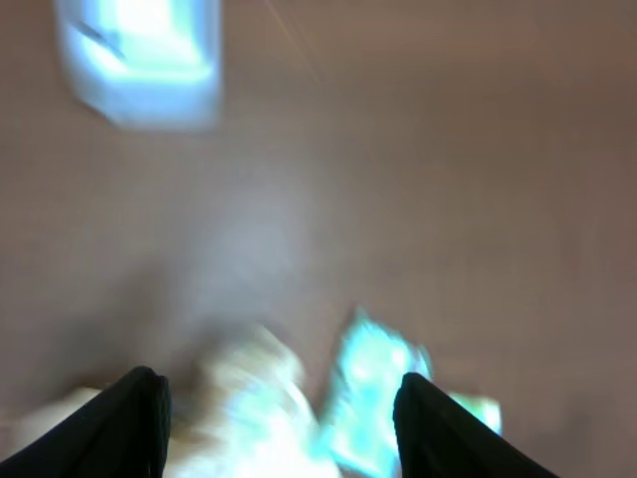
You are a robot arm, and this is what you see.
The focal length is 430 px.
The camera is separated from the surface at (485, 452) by 6 centimetres.
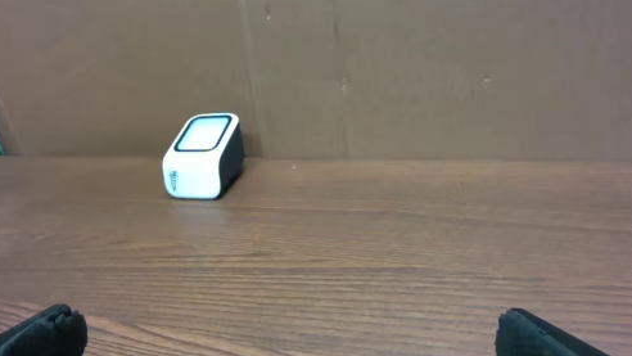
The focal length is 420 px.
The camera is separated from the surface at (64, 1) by 70 centimetres.
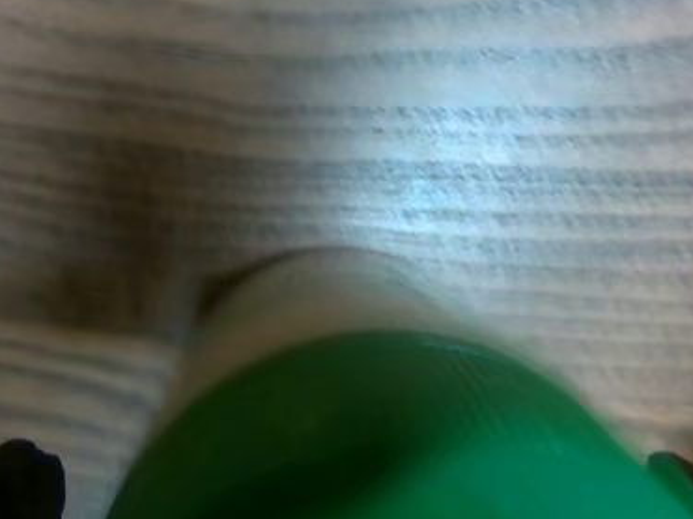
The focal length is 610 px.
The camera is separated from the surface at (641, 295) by 14 centimetres.
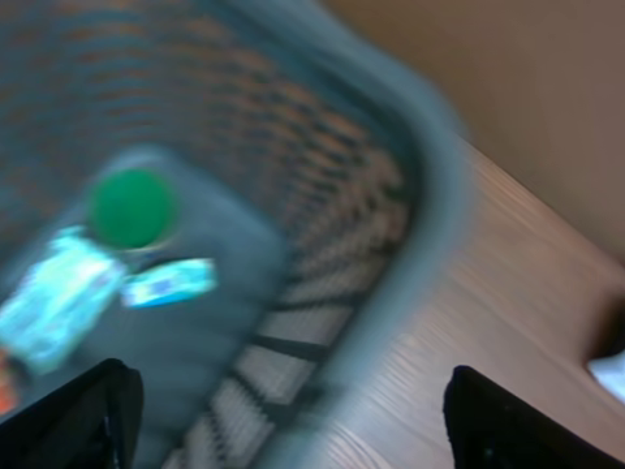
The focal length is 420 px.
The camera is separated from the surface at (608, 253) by 57 centimetres.
